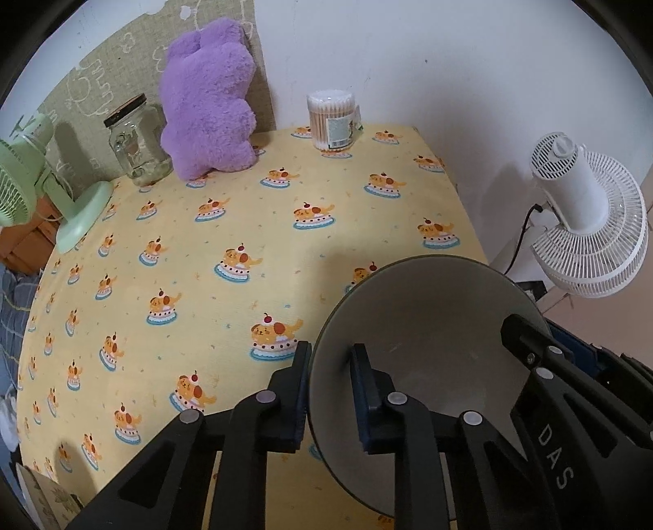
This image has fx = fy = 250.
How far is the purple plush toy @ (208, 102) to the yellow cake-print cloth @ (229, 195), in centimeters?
approx. 11.6 cm

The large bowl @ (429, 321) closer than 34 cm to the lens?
yes

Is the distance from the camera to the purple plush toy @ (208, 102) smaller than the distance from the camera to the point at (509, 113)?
yes

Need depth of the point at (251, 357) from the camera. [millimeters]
approx. 167 mm

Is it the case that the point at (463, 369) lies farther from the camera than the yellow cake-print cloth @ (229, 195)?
no

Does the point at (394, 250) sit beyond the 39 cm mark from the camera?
no

